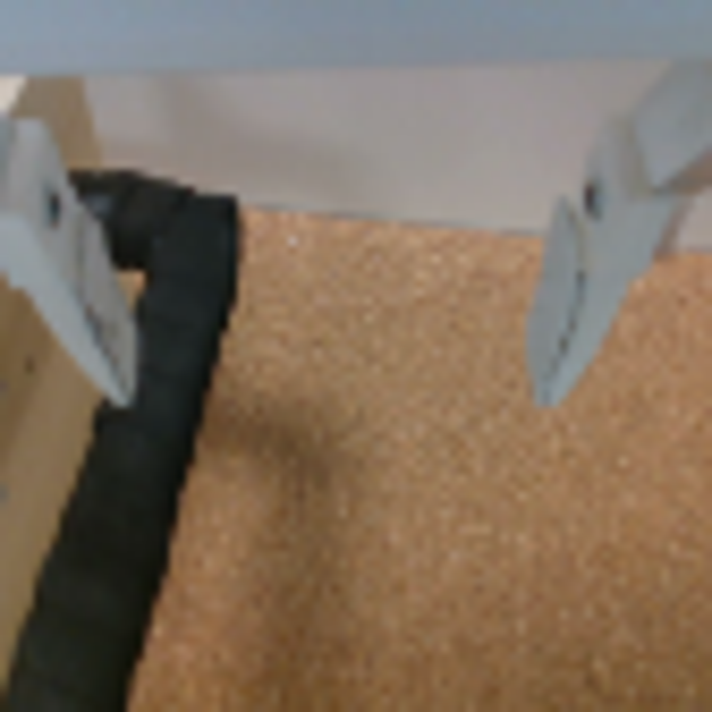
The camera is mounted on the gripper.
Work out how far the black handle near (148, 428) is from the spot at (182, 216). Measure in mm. ~84 mm
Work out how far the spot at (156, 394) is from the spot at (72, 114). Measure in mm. ~155 mm
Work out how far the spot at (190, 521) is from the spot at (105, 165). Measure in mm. ~226 mm
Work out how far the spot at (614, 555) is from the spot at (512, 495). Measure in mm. ~52 mm
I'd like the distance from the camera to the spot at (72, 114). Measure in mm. ~354 mm
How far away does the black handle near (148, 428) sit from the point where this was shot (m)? ~0.249 m
